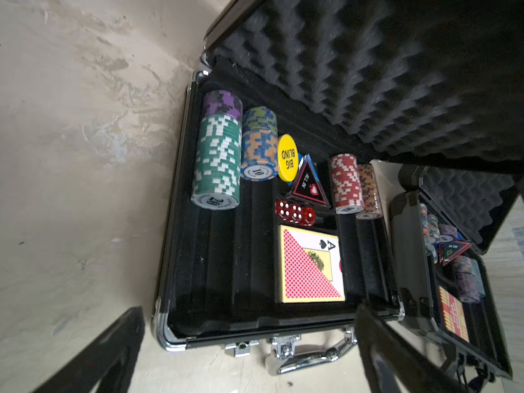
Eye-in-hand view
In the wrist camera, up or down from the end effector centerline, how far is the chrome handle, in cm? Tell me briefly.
9.9 centimeters down in the tool frame.
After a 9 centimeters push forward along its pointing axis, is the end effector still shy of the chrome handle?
no
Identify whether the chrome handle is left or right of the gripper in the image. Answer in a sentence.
It's right for the chrome handle.
